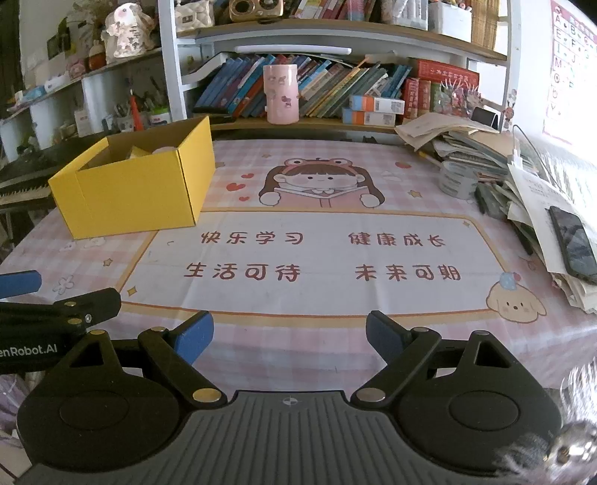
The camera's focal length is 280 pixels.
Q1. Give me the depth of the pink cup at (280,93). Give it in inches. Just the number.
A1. 24.4

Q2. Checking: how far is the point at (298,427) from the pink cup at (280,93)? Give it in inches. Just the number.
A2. 28.0

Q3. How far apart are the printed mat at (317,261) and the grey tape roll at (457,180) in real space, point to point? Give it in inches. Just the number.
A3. 12.6

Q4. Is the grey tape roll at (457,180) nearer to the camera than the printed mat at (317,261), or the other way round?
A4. printed mat

